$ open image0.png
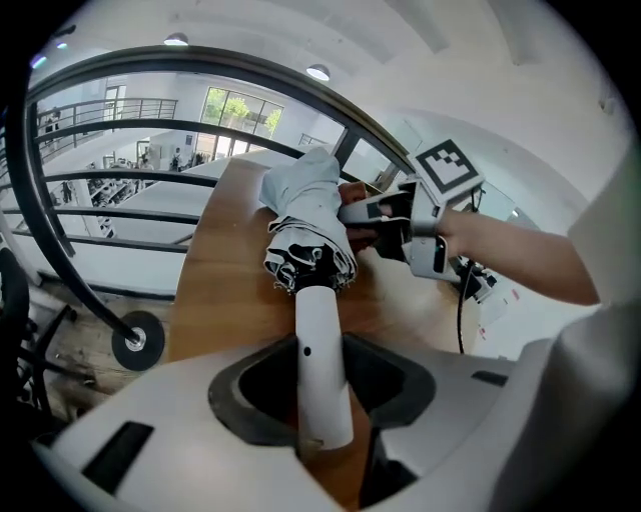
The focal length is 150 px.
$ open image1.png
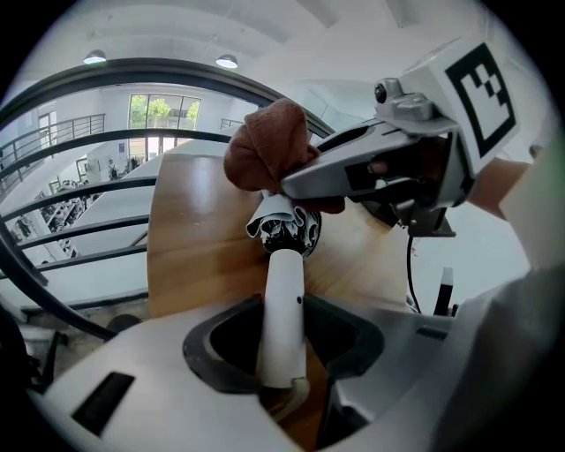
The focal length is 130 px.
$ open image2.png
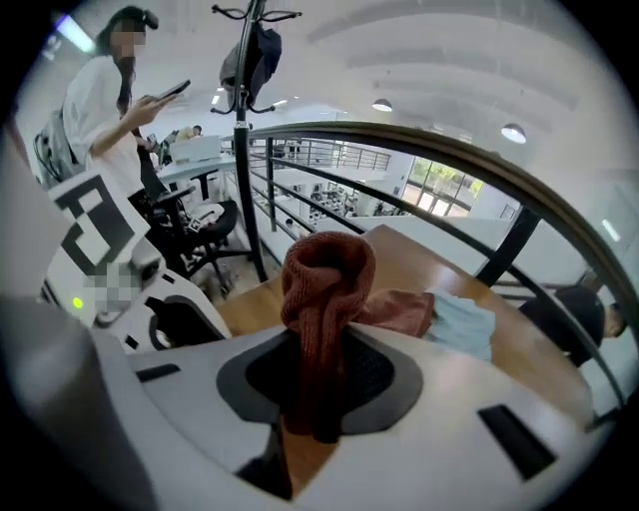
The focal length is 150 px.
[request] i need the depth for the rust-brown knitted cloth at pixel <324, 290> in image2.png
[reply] 3.6 in
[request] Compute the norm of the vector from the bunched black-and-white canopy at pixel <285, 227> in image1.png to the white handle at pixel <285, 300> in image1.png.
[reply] 2.4 in
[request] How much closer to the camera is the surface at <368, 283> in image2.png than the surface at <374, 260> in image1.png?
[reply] 5.3 in
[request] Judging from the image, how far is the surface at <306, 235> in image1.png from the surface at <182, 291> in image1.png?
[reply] 4.7 in
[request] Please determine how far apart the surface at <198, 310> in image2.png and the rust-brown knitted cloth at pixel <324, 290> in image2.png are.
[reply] 5.3 in
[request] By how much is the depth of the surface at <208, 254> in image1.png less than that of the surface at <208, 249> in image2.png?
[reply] 34.8 in
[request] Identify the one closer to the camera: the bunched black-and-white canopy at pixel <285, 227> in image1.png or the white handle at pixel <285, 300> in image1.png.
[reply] The white handle
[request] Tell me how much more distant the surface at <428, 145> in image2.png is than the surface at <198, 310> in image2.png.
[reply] 7.6 in
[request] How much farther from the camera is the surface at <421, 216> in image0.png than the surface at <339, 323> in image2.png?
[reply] 1.9 in
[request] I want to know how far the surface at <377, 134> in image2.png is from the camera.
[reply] 16.0 in
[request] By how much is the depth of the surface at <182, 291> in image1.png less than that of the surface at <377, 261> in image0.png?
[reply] 7.2 in
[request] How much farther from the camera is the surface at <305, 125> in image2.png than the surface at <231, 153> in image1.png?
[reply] 20.6 in
